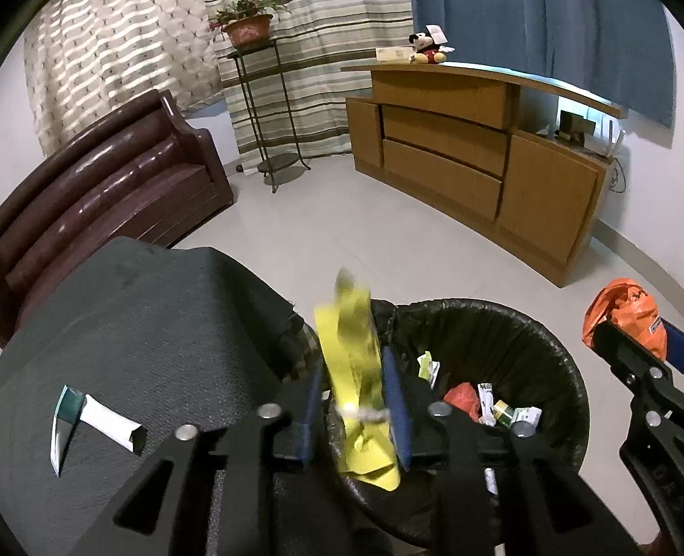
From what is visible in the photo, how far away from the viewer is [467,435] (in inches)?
2.46

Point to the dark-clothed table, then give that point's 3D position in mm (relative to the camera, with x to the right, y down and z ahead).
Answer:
(135, 328), at (-171, 39, 182)

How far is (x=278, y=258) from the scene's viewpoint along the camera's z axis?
117.5 centimetres

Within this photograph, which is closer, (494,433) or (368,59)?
(494,433)

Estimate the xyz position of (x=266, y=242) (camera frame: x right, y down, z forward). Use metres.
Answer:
(-0.356, -0.167, 1.273)

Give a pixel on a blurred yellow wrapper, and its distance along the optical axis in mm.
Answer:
(354, 342), 109 mm

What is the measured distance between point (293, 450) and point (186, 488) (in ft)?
0.105

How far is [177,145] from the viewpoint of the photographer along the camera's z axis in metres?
1.486

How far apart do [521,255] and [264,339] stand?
3.300 feet

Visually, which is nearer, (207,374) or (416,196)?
(207,374)

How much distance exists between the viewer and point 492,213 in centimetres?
93.2

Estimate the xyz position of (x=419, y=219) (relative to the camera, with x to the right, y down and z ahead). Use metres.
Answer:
(0.343, -0.264, 1.199)

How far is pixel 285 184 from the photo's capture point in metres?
1.680

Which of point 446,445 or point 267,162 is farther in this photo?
point 267,162

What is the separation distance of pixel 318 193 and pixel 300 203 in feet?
0.393

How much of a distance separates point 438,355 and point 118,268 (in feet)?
1.440

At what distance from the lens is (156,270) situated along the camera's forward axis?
0.785 ft

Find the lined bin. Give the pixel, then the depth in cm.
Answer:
(554,346), 21.1 cm

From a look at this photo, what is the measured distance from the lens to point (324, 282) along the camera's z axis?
1027 millimetres

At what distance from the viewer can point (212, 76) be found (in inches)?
57.28
